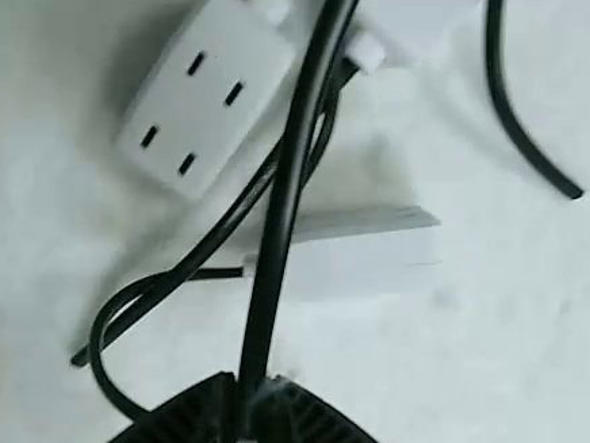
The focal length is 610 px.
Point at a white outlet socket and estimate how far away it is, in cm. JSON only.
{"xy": [199, 94], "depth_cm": 17.0}
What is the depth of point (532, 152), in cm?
18.8
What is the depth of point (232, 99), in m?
0.17
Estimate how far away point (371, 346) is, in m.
0.21
